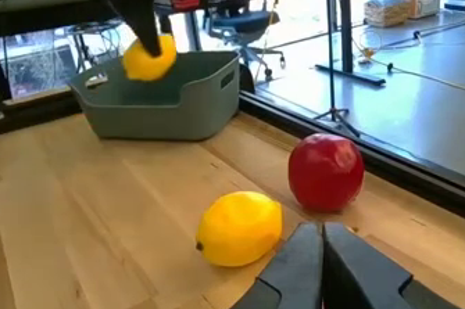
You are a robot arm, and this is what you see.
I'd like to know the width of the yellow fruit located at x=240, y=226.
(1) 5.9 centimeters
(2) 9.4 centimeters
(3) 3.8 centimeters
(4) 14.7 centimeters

(1)

